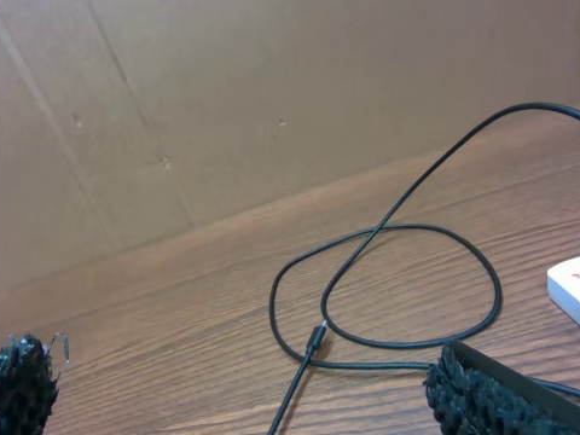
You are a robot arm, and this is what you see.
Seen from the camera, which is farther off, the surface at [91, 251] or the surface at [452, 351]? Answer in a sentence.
The surface at [91, 251], it's more distant.

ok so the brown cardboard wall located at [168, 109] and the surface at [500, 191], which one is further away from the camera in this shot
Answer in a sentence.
The brown cardboard wall located at [168, 109] is further away.

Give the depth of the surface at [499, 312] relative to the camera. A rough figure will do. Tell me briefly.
0.32m or so.

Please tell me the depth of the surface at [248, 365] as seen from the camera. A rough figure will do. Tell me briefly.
Around 0.35m.

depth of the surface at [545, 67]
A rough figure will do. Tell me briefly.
Looks like 0.59m.

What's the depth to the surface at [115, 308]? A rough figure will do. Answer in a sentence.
It's roughly 0.50m from the lens.

